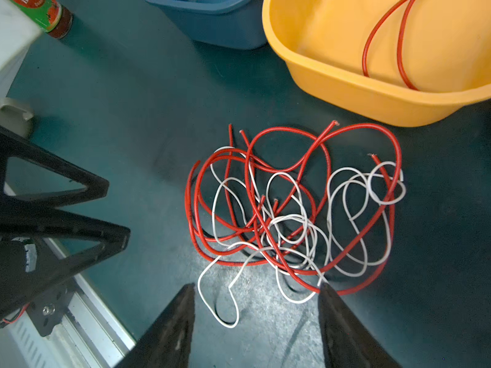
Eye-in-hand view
Question: If one arm comes in from the left edge of the photo and another from the right, which arm is nearer to the yellow tub at 471,42, right or left? Return JSON.
Answer: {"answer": "right"}

Question: Hooking the yellow tub at 471,42 and towing it rightward across the picture would take it which way, toward the centre or away from the centre? Return JSON.
Answer: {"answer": "away from the centre"}

